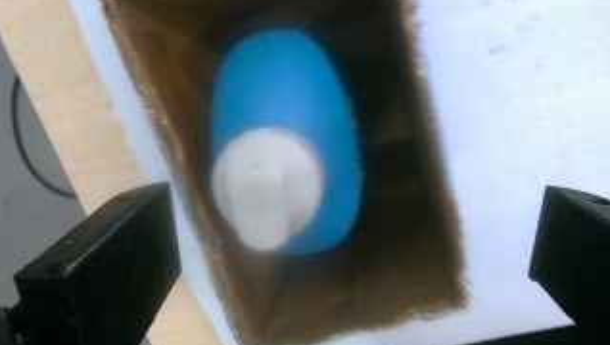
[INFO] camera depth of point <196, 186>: 16.4 centimetres.
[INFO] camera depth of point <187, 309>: 37.4 centimetres.
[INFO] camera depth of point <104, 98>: 34.9 centimetres.
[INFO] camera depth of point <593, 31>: 26.3 centimetres.
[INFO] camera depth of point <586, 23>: 26.3 centimetres.
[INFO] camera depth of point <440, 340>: 33.3 centimetres.
